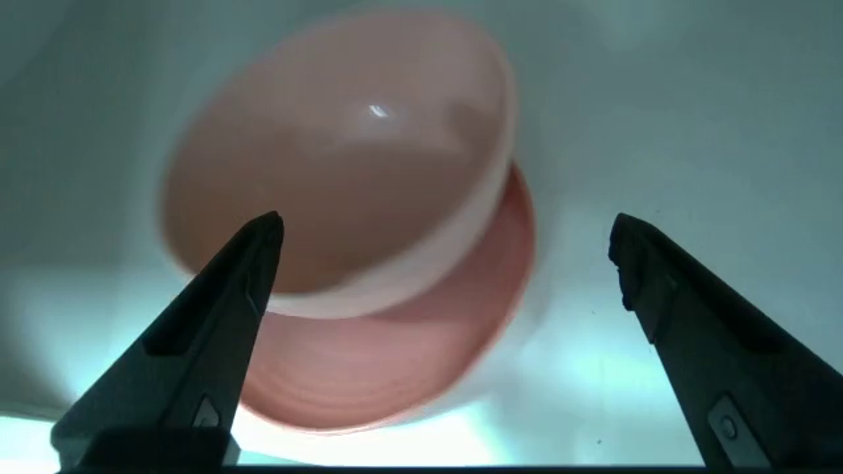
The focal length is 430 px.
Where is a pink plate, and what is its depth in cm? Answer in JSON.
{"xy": [356, 387], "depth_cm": 16.6}
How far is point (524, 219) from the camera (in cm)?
17.3
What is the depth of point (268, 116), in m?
0.196
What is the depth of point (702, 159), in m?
0.171
